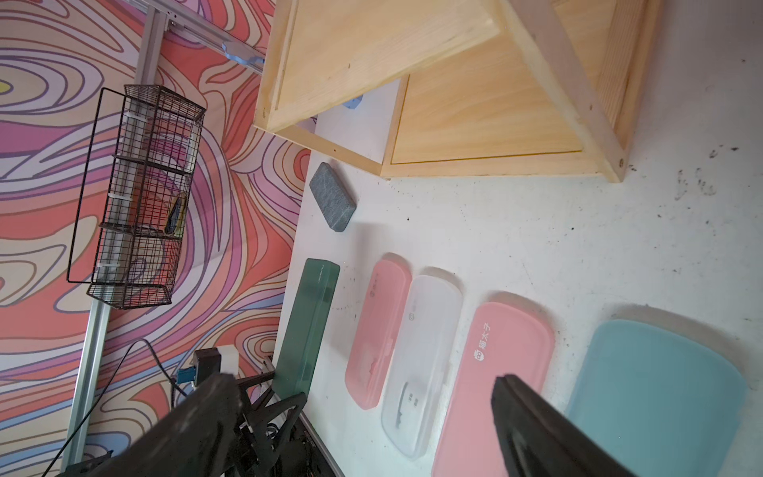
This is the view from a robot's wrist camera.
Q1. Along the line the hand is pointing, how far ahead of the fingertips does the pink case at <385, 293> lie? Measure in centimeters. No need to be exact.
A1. About 28 centimeters.

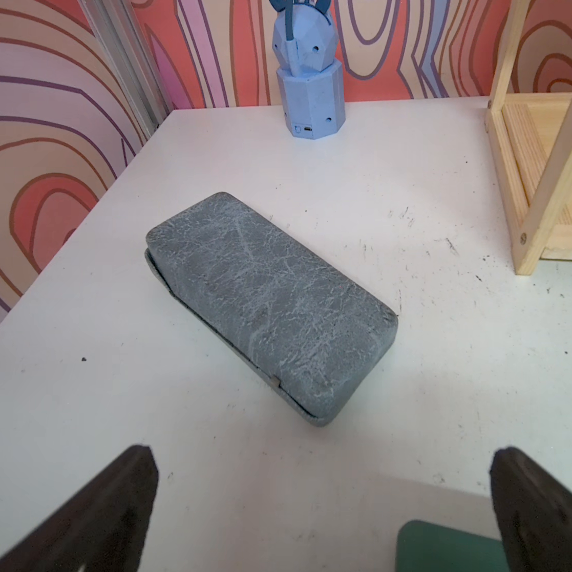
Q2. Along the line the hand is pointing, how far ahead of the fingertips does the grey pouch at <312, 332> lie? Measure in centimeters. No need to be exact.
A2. About 8 centimeters.

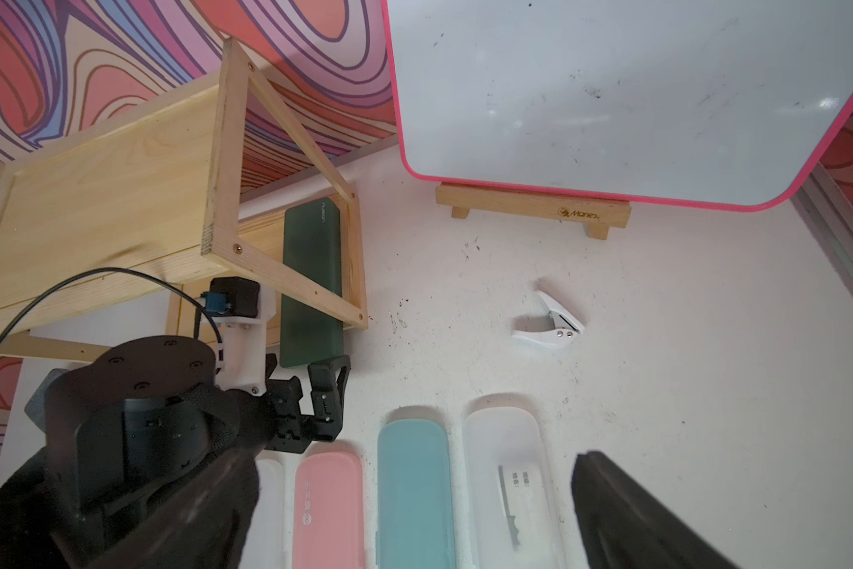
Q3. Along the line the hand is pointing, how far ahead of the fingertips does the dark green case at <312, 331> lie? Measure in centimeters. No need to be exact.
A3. About 25 centimeters.

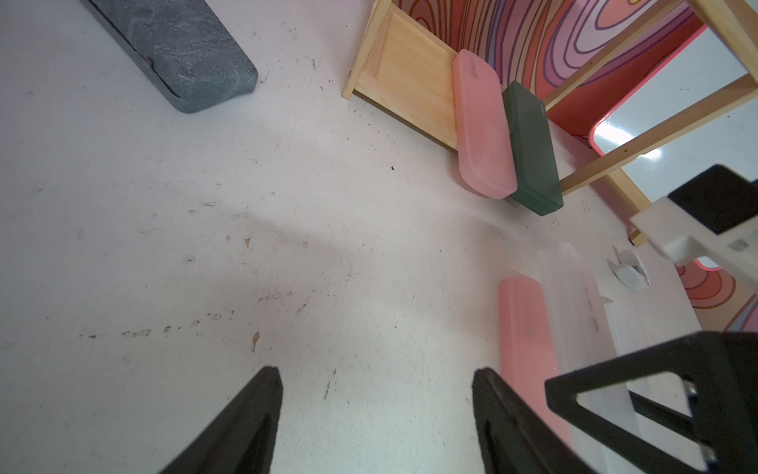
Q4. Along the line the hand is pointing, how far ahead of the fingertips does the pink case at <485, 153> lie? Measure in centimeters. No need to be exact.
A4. About 24 centimeters.

